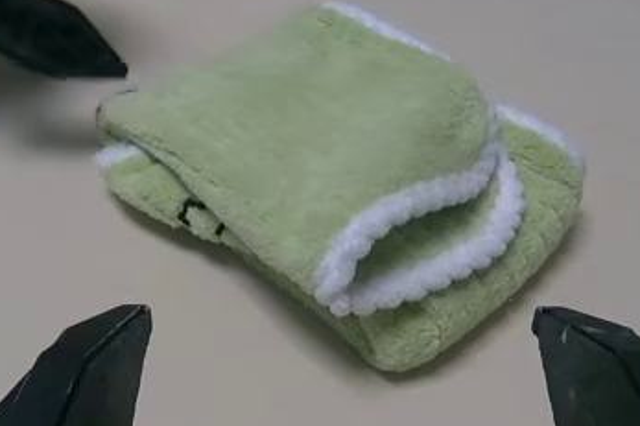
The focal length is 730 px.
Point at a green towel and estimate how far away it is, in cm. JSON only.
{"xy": [336, 153], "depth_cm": 24.0}
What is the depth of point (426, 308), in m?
0.228
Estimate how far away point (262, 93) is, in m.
0.275
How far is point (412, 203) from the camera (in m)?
0.215
